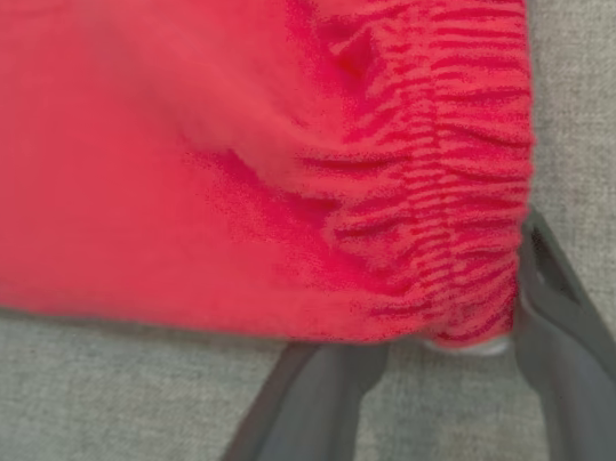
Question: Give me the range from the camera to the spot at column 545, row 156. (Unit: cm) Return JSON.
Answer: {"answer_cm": 10.0}

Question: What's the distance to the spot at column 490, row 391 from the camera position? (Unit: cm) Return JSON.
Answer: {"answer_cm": 9.4}

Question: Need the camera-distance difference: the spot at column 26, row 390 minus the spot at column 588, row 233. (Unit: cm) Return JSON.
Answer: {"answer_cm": 4.3}

